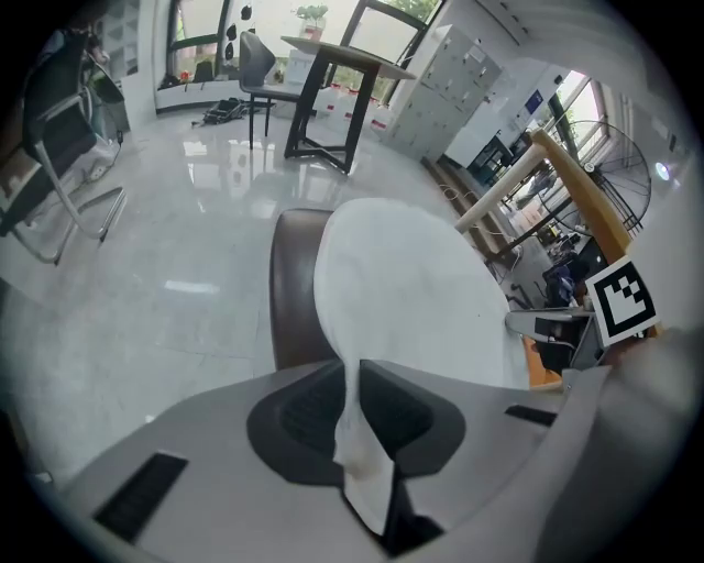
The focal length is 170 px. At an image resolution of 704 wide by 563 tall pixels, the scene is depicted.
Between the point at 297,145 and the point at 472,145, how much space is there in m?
2.841

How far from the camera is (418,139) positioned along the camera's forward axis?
2.014m

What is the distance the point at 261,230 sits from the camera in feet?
2.308

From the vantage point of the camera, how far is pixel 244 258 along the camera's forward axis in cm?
61.4

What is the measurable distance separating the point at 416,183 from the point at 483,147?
1.928 meters

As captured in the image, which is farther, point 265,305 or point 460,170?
point 460,170

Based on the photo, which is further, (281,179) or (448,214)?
(448,214)

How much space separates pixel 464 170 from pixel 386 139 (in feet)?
4.902

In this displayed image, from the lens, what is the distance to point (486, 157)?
2.466 metres

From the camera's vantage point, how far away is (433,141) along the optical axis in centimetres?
202.1

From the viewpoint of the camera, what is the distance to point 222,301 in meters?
0.509

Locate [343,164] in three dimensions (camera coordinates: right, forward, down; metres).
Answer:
(-0.050, 1.155, -0.884)

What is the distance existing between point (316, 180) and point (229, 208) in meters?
0.589

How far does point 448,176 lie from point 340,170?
1.973 metres

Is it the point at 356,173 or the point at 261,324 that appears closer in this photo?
the point at 261,324

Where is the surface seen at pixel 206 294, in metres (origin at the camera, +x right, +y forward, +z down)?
(-0.525, 0.496, 0.061)

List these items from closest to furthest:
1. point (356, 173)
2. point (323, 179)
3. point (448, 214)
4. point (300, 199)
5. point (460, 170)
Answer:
1. point (300, 199)
2. point (323, 179)
3. point (356, 173)
4. point (448, 214)
5. point (460, 170)

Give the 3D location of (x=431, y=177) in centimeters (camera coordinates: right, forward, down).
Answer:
(119.1, 208.1, -146.2)

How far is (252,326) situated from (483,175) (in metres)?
4.173

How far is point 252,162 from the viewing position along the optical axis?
932 mm

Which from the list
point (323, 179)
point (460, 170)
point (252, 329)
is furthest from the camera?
point (460, 170)

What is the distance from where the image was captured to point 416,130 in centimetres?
189.4

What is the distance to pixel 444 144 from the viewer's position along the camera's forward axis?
204.7 centimetres
